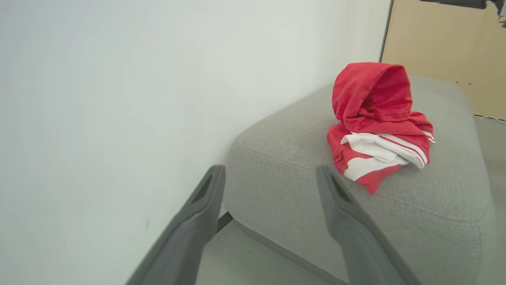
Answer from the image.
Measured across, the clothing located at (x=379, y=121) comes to 16 centimetres.
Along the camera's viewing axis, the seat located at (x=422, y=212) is 35 centimetres out.
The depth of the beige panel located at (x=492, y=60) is 140 centimetres.
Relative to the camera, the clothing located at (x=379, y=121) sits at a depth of 41 centimetres.
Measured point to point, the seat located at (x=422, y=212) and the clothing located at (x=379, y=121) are 16 centimetres apart.
